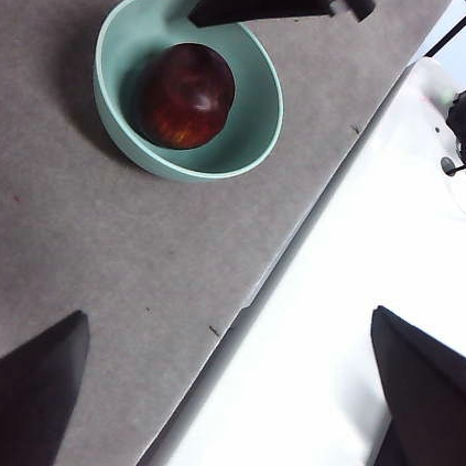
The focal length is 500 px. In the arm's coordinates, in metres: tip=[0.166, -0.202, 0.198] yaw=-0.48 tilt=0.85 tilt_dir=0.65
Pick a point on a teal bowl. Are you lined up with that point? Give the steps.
Teal bowl: pixel (149, 22)
Where the gripper would land if lowered vertically: (91, 371)
Error right in the picture: about 0.008 m
Error up in the picture: about 0.206 m
Picture right, in the arm's axes = (cos(yaw), sin(yaw)) = (cos(-0.48), sin(-0.48)) = (0.887, -0.462)
Picture up, in the arm's axes = (-sin(yaw), cos(yaw)) = (0.462, 0.887)
Move = error right * picture right + error up * picture up = 0.008 * (0.887, -0.462) + 0.206 * (0.462, 0.887) = (0.102, 0.179) m
Goal = tip + move = (0.166, -0.202) + (0.102, 0.179) = (0.268, -0.023) m
Distance to move = sqrt(0.102^2 + 0.179^2) = 0.206 m
Lined up (within 0.02 m)? 0.206 >= 0.02, so no
